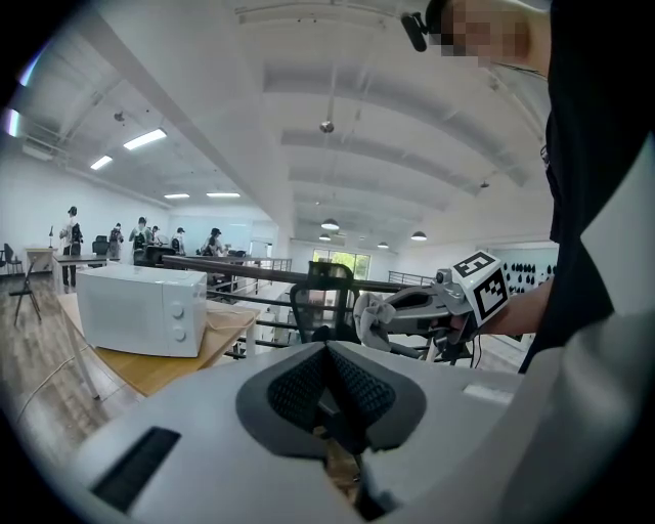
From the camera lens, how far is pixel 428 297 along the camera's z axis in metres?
0.217

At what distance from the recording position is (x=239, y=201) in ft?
15.225

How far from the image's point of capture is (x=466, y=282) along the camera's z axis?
0.153 metres

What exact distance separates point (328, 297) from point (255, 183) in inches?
99.85

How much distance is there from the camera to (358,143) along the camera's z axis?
287.5 cm

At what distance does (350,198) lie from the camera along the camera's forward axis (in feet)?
16.252

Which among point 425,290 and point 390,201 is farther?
point 390,201

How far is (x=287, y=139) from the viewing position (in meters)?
2.876

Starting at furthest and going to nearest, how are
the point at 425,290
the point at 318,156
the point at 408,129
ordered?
the point at 318,156, the point at 408,129, the point at 425,290

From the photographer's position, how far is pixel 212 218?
483.7 cm

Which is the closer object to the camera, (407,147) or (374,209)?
(407,147)

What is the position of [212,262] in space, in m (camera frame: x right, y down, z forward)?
(-0.887, -0.001, 1.045)

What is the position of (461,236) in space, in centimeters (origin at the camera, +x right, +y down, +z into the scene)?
(490.1, -93.7, 455.6)

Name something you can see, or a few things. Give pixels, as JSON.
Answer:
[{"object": "microwave", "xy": [141, 310]}]

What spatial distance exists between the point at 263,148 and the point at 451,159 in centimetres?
406.0

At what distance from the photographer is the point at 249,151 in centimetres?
188.5

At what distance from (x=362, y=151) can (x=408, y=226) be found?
4091 millimetres

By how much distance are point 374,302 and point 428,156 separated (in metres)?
4.221
